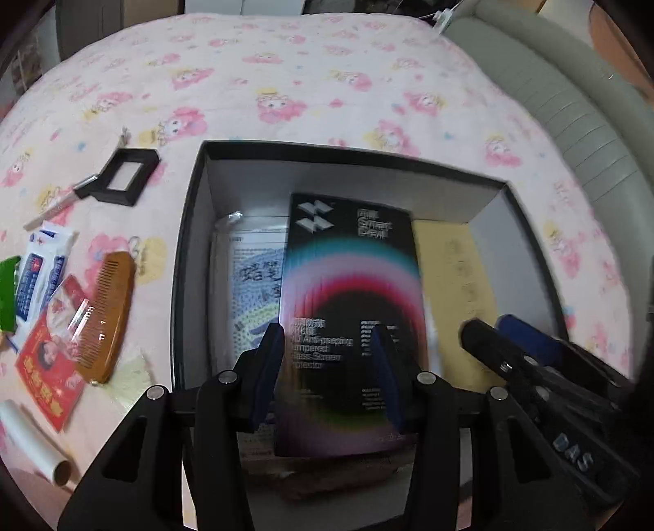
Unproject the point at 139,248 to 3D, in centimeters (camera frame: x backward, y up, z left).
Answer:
(-18.5, 1.6, 17.1)

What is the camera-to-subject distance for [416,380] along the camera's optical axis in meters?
0.072

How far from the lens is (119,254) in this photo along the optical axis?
17.5cm

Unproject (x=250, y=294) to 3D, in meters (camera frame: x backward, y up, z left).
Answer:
(-0.172, -0.020, 0.053)

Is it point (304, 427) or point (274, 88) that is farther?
point (274, 88)

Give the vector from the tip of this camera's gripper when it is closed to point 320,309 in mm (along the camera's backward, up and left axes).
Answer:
(-28, 7, 3)

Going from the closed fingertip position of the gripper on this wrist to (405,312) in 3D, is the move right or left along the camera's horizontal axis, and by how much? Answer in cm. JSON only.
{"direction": "right", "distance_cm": 5.7}

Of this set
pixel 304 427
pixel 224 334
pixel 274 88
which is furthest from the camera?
pixel 274 88

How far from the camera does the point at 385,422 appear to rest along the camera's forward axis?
13.5 centimetres

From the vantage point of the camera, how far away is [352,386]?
14.2 centimetres

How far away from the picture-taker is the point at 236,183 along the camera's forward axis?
17.4 cm

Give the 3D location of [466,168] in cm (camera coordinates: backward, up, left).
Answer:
(-33.9, 15.9, -22.9)

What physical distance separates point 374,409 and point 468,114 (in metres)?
0.547

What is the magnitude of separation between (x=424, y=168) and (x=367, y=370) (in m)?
0.164

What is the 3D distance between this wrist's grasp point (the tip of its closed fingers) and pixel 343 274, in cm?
5.2

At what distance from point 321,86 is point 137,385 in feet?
1.627

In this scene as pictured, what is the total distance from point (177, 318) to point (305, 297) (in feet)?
0.271

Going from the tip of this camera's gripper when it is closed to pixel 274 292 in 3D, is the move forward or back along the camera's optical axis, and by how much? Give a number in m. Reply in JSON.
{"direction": "forward", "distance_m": 0.045}

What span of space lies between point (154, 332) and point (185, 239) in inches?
4.23

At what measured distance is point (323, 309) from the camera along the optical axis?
0.520ft

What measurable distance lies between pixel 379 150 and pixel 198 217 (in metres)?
0.271

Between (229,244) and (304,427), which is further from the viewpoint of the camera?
(229,244)

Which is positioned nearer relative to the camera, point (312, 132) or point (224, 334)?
point (224, 334)

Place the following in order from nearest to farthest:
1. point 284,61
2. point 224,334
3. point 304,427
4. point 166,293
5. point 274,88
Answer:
point 304,427, point 224,334, point 166,293, point 274,88, point 284,61

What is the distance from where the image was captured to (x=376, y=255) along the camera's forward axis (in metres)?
0.183

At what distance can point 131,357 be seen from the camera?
0.488ft

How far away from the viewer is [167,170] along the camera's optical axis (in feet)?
0.729
